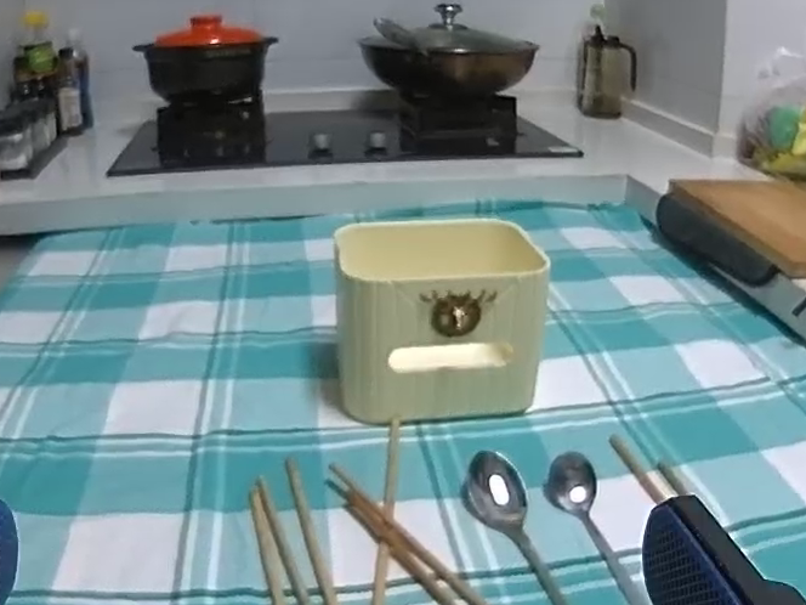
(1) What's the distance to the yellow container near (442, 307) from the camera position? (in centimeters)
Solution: 54.9 centimeters
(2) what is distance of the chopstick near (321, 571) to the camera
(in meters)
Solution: 0.436 meters
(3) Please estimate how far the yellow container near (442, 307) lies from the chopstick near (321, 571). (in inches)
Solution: 8.4 inches
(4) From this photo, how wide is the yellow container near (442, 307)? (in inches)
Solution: 6.3 inches
